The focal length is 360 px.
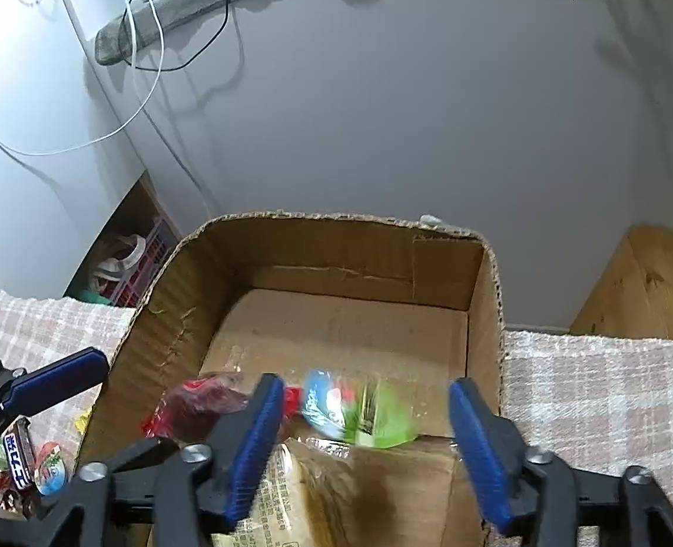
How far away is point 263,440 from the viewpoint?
8.9 cm

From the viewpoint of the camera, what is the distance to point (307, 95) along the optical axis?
483 millimetres

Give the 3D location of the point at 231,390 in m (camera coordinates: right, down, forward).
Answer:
(-0.048, 0.052, 0.152)

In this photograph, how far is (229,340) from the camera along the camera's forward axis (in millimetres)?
215

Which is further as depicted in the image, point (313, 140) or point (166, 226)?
point (166, 226)

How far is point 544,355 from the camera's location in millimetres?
174

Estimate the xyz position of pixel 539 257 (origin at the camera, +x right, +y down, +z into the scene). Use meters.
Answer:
(0.384, -0.035, 0.616)

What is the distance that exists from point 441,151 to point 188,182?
19.11 inches

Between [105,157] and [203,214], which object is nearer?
[105,157]

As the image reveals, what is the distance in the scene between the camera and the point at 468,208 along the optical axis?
573 millimetres

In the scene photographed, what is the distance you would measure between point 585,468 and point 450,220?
1.691 ft

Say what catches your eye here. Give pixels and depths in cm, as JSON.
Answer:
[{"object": "cardboard box", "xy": [337, 248], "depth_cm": 19.2}, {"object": "checked cloth", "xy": [621, 384], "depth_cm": 15.0}]

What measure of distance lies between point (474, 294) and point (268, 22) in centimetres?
44.7

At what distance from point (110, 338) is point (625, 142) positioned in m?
0.668

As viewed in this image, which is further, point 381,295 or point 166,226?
point 166,226

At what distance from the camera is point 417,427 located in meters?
0.162

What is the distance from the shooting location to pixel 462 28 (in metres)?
0.353

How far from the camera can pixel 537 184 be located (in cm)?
49.7
